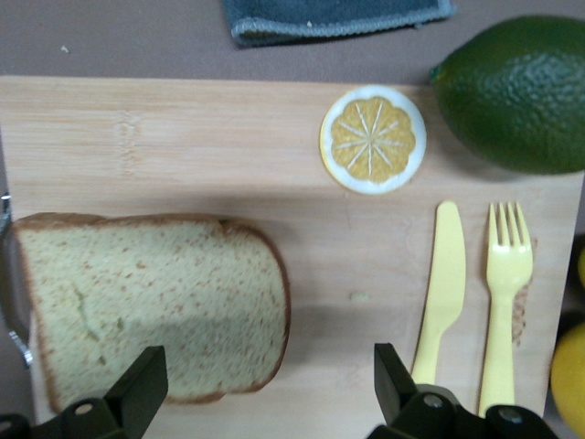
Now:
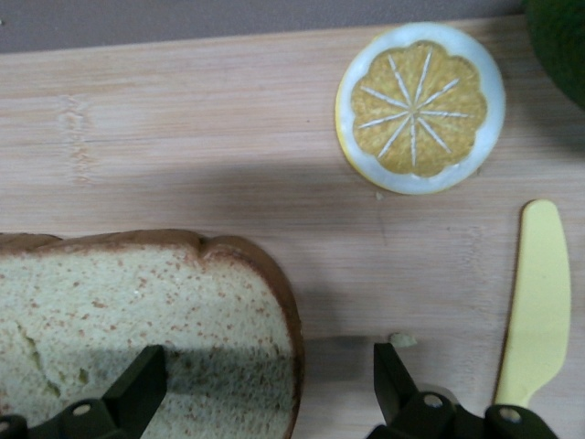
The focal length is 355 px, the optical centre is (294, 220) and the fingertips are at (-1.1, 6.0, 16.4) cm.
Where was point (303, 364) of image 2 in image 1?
[290, 311]
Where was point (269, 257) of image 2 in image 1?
[269, 235]
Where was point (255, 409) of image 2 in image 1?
[255, 344]
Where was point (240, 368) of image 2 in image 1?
[246, 314]
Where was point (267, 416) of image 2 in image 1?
[264, 350]
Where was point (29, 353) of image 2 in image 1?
[78, 305]
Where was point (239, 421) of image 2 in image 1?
[242, 355]
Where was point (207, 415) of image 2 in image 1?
[219, 351]
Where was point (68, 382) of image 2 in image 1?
[107, 329]
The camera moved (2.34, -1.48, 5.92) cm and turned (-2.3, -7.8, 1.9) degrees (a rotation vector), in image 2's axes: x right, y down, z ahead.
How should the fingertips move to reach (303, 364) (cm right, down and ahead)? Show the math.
Match in image 1: (290, 311)
Lens distortion: small
Corrected for the turn = (290, 311) rotated by (2.3, 7.8, -1.9) degrees = (341, 296)
Parallax in y = 296 - 364 = -68 px
Pixels from centre = 296 - 220 = 76 px
Depth = (focal length * move down - pixels from centre * move ahead) / parallax = (355 * (-1.48) - 76 * 5.92) / (-68) = (-525.4 - 449.92) / (-68) = -975.32 / (-68) = 14.3 cm
Right of the camera = (x - centre x) * depth / focal length = (303 - 294) * 14.3 / 355 = 0.4 cm
Down from the camera = (y - centre y) * depth / focal length = (364 - 220) * 14.3 / 355 = 5.8 cm
Offset = (right, down, depth) - fingertips = (0.4, 5.8, 14.3) - (-1.1, 6.0, 16.4) = (1.5, -0.2, -2.1) cm
Would the fingertips close on that exact spot? yes
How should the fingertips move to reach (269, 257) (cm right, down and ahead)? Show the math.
Match in image 1: (269, 235)
Lens distortion: small
Corrected for the turn = (269, 235) rotated by (2.3, 7.8, -1.9) degrees = (318, 221)
Parallax in x = 318 - 269 = 49 px
Pixels from centre = 318 - 294 = 24 px
Depth = (focal length * move right - pixels from centre * move ahead) / parallax = (355 * 2.34 - 24 * 5.92) / 49 = (830.7 - 142.08) / 49 = 688.62 / 49 = 14.1 cm
Right of the camera = (x - centre x) * depth / focal length = (269 - 294) * 14.1 / 355 = -1.0 cm
Down from the camera = (y - centre y) * depth / focal length = (257 - 220) * 14.1 / 355 = 1.5 cm
Offset = (right, down, depth) - fingertips = (-1.0, 1.5, 14.1) - (-1.1, 6.0, 16.4) = (0.1, -4.5, -2.3) cm
Would the fingertips close on that exact spot? no
